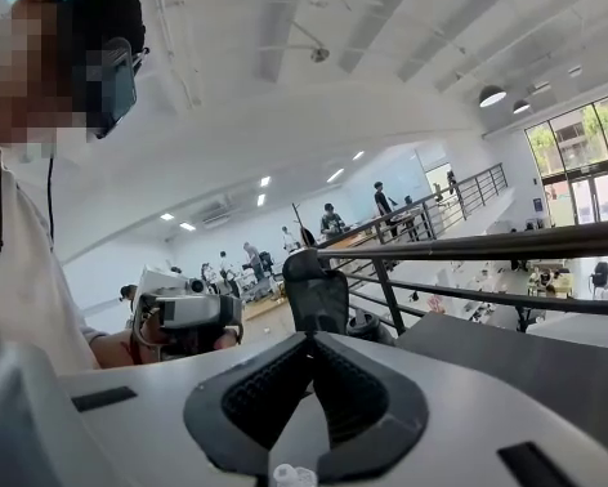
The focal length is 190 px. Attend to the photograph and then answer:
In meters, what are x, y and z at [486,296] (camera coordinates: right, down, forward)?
(0.641, 0.190, 0.523)

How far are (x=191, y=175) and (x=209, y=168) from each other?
0.25 meters

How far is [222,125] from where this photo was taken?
7.605ft

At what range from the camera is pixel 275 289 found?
190.6 cm

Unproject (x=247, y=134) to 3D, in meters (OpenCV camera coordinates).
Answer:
(-0.771, -1.486, 2.421)

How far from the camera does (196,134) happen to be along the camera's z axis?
2.22 meters

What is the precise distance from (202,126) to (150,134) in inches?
28.64

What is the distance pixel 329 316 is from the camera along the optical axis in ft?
3.36

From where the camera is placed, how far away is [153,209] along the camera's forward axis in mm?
2057

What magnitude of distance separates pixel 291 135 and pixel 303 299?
93.35 inches

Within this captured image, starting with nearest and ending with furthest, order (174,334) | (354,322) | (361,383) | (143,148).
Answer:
(361,383), (174,334), (354,322), (143,148)

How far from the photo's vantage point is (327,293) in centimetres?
102.3

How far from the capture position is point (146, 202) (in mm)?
2033

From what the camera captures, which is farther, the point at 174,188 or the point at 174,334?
the point at 174,188

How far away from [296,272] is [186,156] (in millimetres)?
2215

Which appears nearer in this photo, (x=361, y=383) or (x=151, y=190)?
(x=361, y=383)

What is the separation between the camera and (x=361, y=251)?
3.867 feet

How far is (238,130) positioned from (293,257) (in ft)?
7.17

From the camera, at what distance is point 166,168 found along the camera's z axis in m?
2.11

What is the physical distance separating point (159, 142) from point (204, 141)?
61.2 cm

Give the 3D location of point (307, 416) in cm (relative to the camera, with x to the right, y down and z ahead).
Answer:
(0.6, 49.7, 45.3)

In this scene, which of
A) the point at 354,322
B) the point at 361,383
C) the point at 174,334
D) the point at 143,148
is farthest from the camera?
the point at 143,148

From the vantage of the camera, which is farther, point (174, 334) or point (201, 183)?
point (201, 183)
